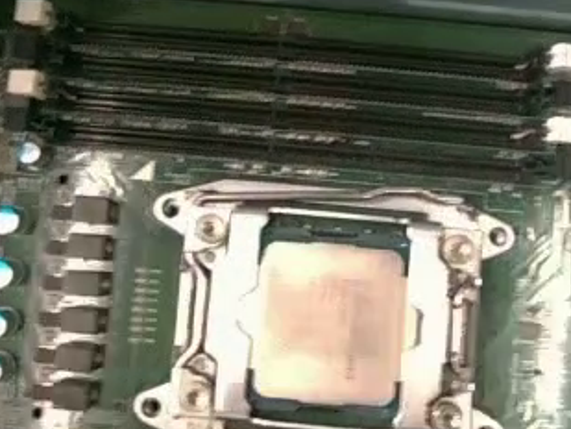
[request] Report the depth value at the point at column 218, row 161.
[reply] The depth is 21.2 cm.
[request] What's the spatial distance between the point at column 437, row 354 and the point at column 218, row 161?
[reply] I get 8.1 cm.
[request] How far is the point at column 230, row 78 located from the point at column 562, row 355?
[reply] Close to 12.4 cm.
